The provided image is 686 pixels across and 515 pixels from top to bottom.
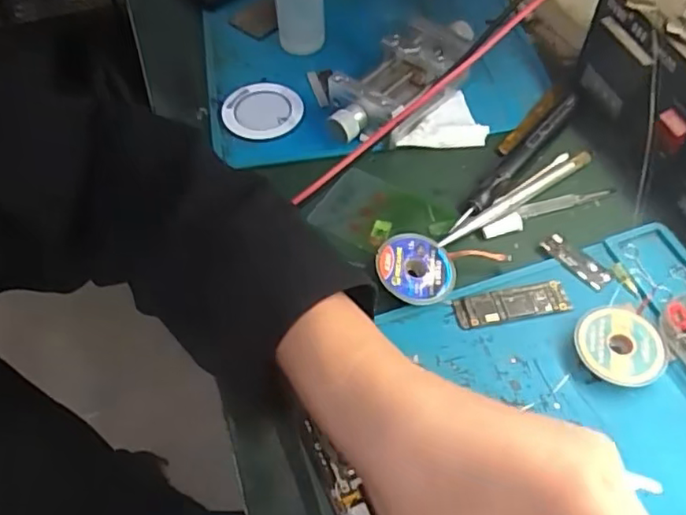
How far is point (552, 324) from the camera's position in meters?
0.34

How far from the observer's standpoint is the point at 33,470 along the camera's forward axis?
1.188 ft

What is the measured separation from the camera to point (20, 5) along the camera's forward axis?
3.114 ft

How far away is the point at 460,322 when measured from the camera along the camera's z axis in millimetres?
342

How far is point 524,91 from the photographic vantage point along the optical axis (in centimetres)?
48.3

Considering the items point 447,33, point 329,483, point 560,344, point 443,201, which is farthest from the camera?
point 447,33

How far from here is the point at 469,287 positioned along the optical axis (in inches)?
13.85

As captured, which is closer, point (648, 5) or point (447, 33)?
point (648, 5)

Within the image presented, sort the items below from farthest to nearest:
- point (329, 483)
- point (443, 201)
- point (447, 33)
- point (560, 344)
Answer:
point (447, 33)
point (443, 201)
point (560, 344)
point (329, 483)

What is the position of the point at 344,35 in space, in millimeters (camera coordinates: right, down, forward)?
(1, -176, 490)

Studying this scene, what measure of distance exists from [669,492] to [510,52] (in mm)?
316

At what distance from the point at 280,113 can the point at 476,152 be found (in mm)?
141

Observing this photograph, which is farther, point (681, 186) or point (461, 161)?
point (461, 161)

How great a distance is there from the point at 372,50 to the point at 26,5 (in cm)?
74.0

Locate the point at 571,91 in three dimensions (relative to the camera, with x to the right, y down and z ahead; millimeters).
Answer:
(157, -114, 424)

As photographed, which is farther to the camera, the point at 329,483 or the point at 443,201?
the point at 443,201

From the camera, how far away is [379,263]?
34.9 cm

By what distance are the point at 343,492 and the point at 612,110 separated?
0.29 m

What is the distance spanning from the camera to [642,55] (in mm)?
367

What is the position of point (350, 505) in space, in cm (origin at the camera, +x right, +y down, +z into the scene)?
(0.4, 11.3, 27.8)

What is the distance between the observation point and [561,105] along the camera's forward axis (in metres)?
0.41

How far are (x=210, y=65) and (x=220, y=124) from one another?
0.07m

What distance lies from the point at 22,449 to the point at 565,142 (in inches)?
15.16
